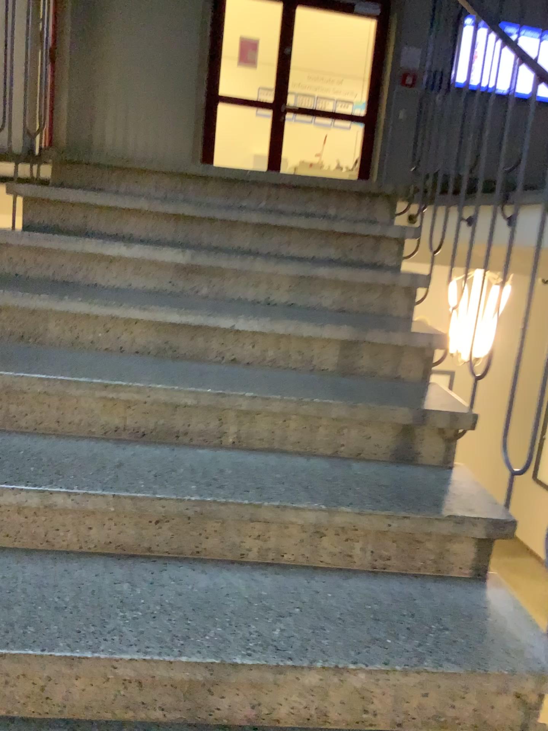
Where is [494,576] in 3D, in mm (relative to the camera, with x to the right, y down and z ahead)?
(545, 541, 1502)

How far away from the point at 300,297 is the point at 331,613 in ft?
3.83

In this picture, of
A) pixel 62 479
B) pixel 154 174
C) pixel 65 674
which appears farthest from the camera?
pixel 154 174

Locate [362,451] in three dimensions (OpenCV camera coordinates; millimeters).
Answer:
(246, 257, 1668)

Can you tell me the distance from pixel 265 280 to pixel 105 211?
75cm

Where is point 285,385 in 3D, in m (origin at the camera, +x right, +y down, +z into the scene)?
(0.04, 0.08, 1.75)

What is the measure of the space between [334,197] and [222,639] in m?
1.91

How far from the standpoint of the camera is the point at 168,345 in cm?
192

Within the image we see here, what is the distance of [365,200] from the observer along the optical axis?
2.53 m

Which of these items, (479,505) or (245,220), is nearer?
(479,505)

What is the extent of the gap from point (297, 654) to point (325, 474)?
0.49 metres

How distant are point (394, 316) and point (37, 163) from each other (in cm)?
168

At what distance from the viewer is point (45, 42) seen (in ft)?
8.54

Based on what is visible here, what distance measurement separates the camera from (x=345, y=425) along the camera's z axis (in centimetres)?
164

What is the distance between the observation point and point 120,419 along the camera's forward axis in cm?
163

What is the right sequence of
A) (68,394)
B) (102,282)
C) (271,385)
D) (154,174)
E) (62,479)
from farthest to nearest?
(154,174) → (102,282) → (271,385) → (68,394) → (62,479)

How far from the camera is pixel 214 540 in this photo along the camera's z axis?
138 cm

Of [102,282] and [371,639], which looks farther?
[102,282]

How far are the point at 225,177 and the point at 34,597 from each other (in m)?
1.98

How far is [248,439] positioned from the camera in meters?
1.65

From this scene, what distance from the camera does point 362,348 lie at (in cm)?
190

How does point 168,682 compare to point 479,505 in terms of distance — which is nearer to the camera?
point 168,682

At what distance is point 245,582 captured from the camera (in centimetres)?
132
